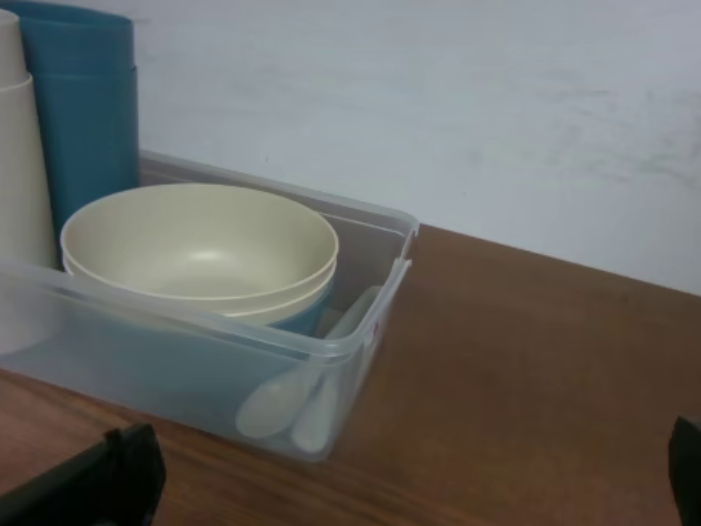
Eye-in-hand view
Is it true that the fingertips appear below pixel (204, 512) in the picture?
No

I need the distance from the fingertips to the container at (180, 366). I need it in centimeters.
21.2 cm

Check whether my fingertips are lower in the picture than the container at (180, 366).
Yes

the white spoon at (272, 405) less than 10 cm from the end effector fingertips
No

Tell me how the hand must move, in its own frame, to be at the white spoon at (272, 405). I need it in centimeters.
Left 7.1 cm / down 10.9 cm / forward 14.2 cm

